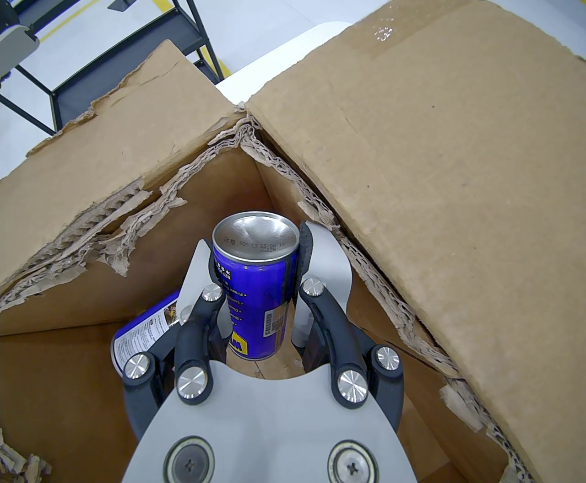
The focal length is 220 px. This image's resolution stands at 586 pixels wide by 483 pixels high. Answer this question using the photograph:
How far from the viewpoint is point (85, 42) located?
1.530 m

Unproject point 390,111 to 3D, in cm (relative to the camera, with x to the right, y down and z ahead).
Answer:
(4.8, -5.4, 8.8)

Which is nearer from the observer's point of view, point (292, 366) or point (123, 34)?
point (292, 366)

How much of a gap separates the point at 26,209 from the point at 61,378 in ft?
0.442

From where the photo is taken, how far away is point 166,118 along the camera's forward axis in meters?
0.132

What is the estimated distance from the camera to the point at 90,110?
0.522 ft

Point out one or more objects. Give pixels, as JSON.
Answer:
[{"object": "cardboard box", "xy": [412, 136]}]

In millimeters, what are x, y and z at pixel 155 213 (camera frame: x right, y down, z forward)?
(-70, -15, 129)

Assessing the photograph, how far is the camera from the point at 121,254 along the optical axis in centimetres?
14.0

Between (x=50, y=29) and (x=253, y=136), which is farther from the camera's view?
(x=50, y=29)

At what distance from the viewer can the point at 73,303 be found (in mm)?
169

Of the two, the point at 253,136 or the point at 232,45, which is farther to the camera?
the point at 232,45

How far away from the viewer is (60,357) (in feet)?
0.583

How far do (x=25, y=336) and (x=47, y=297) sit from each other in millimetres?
60

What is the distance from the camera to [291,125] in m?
0.100

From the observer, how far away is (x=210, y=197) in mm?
152

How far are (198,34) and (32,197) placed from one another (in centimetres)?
120.0

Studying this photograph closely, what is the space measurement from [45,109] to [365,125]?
2.293 meters
